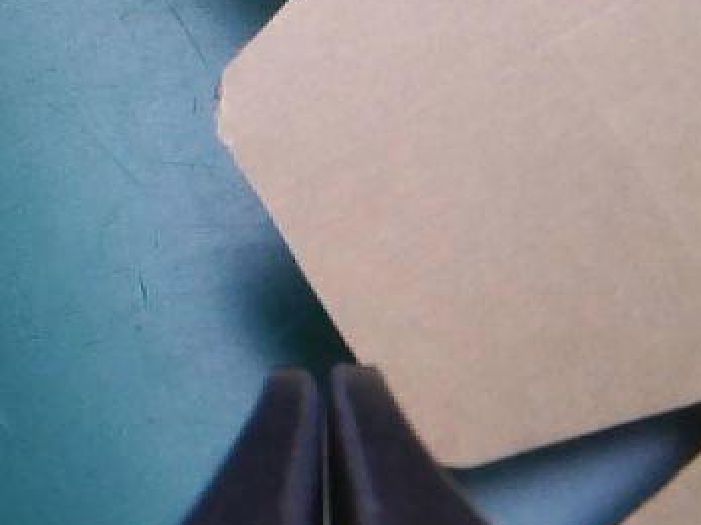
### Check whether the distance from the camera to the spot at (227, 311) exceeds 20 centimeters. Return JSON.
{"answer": true}

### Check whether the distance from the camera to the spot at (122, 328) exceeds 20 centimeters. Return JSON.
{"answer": true}

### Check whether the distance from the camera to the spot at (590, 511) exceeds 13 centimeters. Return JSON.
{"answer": true}

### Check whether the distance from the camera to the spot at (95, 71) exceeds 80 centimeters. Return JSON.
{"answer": false}

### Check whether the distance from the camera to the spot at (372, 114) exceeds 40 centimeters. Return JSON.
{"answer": false}

